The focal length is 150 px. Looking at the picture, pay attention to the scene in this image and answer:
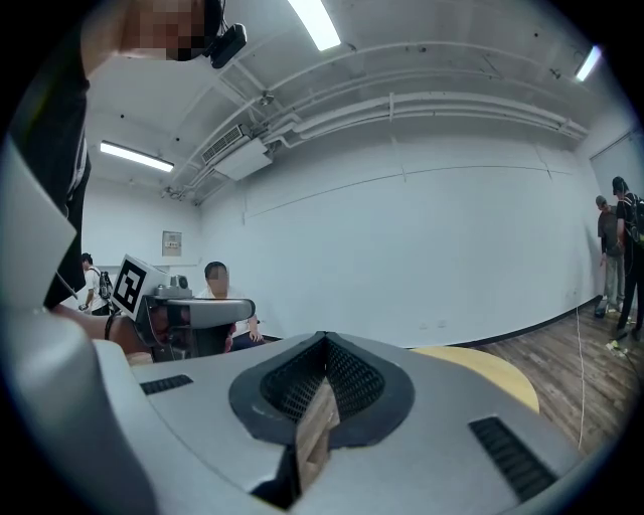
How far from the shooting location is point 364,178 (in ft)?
5.599

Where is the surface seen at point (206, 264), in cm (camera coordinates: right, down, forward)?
(-261.7, 12.4, 285.4)

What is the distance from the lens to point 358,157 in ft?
5.692

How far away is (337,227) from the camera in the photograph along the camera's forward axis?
1.820m

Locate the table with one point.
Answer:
(504, 377)

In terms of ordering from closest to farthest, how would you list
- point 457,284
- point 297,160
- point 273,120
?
point 457,284
point 273,120
point 297,160

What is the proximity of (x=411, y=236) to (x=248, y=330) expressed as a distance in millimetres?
1885

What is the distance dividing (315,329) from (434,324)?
145.5 cm

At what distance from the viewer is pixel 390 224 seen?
63.08 inches

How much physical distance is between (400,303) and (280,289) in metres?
1.586

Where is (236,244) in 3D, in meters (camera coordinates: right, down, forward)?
(-1.564, -0.238, 2.457)

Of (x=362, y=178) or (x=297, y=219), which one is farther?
(x=297, y=219)

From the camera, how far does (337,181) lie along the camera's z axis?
5.994ft

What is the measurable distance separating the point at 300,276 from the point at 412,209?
5.185ft

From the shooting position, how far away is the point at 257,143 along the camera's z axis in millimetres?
1603

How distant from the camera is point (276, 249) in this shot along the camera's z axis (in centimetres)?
213.5

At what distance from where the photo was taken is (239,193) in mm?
2484

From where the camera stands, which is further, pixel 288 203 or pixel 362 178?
pixel 288 203
